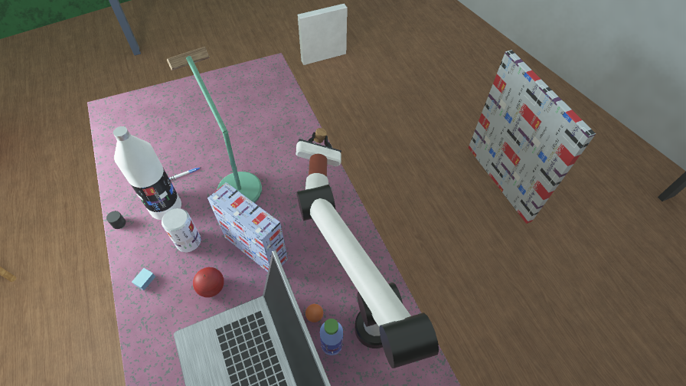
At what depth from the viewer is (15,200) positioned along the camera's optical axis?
2.24m

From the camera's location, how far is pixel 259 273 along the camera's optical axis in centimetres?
111.1

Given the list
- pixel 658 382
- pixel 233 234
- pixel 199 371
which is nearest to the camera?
pixel 199 371

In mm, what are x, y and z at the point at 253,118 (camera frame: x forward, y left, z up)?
(1419, 293, 245)

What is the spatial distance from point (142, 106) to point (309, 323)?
93.6 centimetres

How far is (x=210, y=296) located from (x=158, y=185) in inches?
12.18

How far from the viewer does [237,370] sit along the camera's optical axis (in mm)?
966

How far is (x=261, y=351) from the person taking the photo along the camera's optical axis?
99.0 cm

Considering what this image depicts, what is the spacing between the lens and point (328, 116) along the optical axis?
2.61 meters

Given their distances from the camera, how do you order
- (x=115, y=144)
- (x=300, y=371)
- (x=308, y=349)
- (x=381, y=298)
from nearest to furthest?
(x=381, y=298) → (x=308, y=349) → (x=300, y=371) → (x=115, y=144)

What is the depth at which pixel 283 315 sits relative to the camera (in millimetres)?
928

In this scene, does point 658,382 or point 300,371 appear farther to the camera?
point 658,382

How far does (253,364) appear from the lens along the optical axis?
0.97 metres

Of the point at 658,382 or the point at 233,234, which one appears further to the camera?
the point at 658,382

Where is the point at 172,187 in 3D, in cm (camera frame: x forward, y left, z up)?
(116.2, 45.8, 1.5)

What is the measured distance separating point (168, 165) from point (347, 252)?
723 millimetres

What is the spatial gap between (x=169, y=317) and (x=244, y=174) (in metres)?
0.44

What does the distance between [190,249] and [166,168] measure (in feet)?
1.00

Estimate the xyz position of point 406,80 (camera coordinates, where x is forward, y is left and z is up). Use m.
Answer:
(2.798, -0.413, 0.725)

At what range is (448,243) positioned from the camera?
7.000 ft

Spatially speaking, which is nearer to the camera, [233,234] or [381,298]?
[381,298]

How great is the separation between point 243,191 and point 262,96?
0.41 meters

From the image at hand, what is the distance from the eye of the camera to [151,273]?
108.5 centimetres
